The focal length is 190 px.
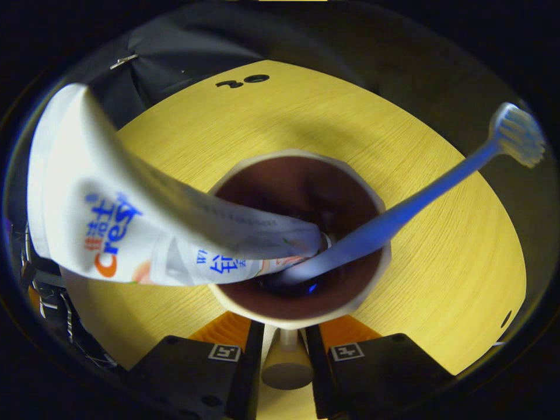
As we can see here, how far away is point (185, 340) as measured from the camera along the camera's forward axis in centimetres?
6.0

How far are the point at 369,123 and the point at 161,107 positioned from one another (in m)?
0.464

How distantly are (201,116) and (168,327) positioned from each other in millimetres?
382

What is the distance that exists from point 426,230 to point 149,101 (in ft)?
3.051

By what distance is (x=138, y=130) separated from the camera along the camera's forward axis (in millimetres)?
299

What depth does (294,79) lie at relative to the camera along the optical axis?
0.313 meters

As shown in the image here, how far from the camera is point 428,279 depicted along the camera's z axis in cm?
15.2

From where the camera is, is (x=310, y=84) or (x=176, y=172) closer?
(x=176, y=172)

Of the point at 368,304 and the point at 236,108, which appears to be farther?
the point at 236,108

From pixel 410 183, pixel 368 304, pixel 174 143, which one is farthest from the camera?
pixel 174 143

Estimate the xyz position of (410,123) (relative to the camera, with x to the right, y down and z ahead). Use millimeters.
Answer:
(235, -179, 243)

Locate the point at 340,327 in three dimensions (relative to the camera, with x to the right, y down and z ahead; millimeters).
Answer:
(34, 74, 81)

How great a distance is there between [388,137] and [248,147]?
21.1 cm

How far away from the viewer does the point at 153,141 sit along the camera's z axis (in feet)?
0.894

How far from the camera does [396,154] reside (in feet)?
0.720

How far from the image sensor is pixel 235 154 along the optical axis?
0.237 meters

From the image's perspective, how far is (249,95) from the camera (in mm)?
295

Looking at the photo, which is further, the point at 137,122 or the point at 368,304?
the point at 137,122

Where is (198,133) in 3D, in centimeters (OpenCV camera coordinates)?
(-13.5, -14.4, 26.4)

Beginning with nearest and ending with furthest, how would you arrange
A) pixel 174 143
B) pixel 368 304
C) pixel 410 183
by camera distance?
1. pixel 368 304
2. pixel 410 183
3. pixel 174 143

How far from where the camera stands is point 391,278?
0.516 feet

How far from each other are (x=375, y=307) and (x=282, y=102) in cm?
36.1

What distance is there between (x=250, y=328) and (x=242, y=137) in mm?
257
